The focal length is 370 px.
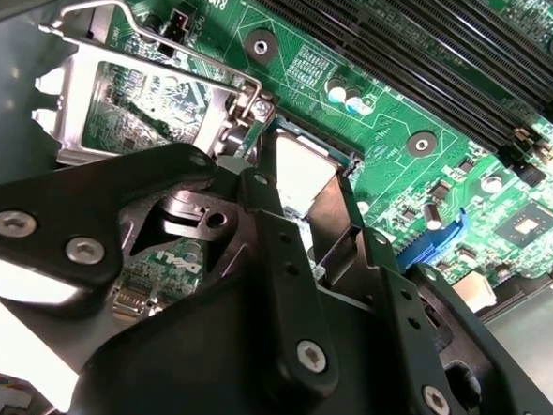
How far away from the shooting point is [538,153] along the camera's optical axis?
0.440 feet

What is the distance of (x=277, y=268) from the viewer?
81mm

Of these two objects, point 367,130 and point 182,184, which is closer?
point 182,184

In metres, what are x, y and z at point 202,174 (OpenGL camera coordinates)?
(-0.021, 0.009, -0.106)

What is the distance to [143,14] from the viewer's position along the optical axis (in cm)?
12.5

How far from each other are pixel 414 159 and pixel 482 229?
2.20 inches

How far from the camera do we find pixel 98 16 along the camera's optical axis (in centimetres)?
13.2

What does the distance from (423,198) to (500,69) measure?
0.201 feet

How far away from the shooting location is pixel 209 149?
0.492ft

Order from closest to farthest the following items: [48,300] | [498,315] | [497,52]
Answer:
1. [48,300]
2. [497,52]
3. [498,315]

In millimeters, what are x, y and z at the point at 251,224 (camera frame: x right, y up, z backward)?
(-6, -4, -96)

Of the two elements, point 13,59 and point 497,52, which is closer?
point 13,59

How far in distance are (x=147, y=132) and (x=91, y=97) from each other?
0.035 meters

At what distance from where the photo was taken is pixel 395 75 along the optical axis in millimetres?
129

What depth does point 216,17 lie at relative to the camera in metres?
0.125

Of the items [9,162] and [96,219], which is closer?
[96,219]

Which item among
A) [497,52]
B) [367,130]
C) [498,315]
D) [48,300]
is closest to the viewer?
[48,300]

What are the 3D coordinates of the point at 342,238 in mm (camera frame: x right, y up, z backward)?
(23, -11, -129)

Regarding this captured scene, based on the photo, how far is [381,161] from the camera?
0.517 ft

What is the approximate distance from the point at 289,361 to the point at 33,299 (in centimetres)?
4.4

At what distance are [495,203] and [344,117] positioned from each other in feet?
0.273

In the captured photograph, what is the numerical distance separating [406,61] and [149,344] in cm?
11.7

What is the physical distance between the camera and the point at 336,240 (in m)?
0.132
